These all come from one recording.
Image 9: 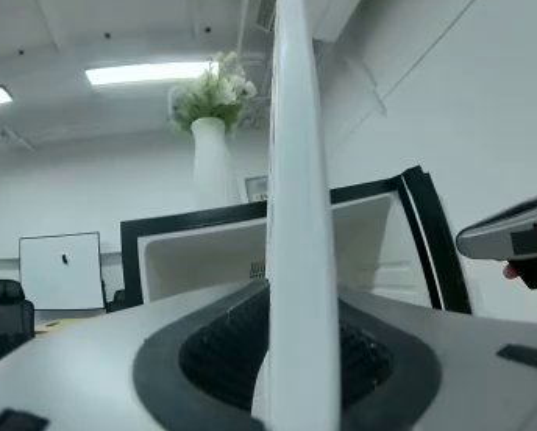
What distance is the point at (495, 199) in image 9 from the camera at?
Approximately 1.08 meters.

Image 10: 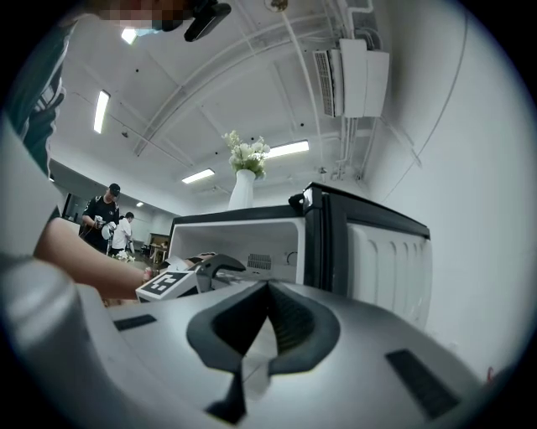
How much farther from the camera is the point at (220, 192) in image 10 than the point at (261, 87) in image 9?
1.61 meters.

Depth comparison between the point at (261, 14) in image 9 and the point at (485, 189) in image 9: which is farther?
The point at (261, 14) in image 9.

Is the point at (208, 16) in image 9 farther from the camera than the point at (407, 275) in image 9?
Yep.

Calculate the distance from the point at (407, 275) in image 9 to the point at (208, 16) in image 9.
Approximately 2.67 meters.

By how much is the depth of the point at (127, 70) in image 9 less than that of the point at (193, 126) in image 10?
0.49 meters.

